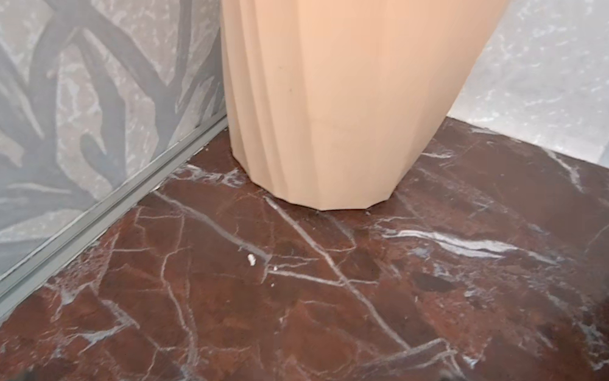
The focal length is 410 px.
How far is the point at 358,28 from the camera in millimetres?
221

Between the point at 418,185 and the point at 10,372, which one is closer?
the point at 10,372

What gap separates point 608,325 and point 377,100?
7.95 inches

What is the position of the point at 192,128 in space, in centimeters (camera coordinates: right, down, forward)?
(-13.4, -6.9, 46.2)

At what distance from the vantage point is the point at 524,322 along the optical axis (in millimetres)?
291

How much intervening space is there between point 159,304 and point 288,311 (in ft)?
0.257

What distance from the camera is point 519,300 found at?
0.302 m

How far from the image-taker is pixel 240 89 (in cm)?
28.1

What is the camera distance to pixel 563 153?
459 millimetres

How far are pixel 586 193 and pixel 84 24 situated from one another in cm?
44.4

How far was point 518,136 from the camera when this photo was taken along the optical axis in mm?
505

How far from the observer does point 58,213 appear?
1.023ft

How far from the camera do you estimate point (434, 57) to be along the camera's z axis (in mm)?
239

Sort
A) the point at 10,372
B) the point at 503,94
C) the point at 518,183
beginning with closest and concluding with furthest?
1. the point at 10,372
2. the point at 518,183
3. the point at 503,94

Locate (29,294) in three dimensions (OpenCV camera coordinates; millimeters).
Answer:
(-165, 58, 224)

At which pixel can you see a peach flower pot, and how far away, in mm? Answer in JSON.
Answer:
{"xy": [346, 57], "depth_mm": 231}

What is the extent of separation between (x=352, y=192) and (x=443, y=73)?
99 millimetres

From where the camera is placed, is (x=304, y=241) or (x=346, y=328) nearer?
(x=346, y=328)
